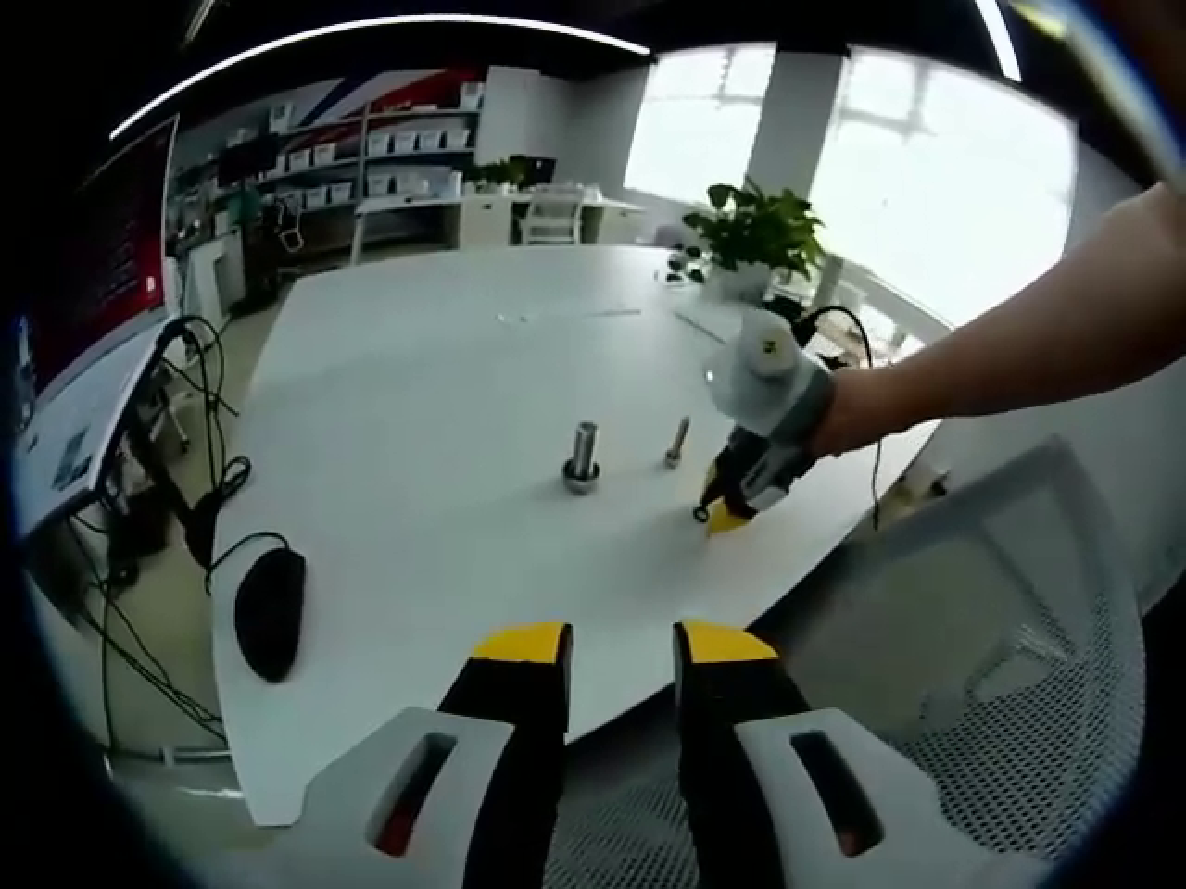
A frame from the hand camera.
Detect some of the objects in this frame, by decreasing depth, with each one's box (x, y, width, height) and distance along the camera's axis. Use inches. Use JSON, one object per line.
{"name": "white storage bin", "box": [367, 174, 26, 22], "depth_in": 142.6}
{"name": "white storage bin", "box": [330, 182, 22, 22], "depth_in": 133.4}
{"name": "white chair", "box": [519, 185, 65, 59], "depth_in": 113.3}
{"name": "green potted plant", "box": [465, 157, 61, 36], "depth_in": 110.9}
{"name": "green potted plant", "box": [667, 178, 158, 124], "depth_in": 36.6}

